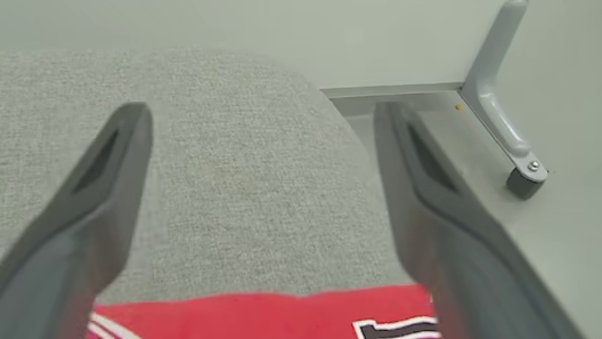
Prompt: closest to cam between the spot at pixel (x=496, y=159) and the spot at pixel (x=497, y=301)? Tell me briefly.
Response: I'd say the spot at pixel (x=497, y=301).

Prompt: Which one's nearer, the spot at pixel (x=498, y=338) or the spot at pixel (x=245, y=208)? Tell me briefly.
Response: the spot at pixel (x=498, y=338)

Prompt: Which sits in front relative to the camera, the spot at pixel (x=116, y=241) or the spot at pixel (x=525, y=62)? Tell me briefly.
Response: Looks like the spot at pixel (x=116, y=241).

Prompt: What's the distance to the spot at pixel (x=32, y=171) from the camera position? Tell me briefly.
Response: Its depth is about 27.5 centimeters.

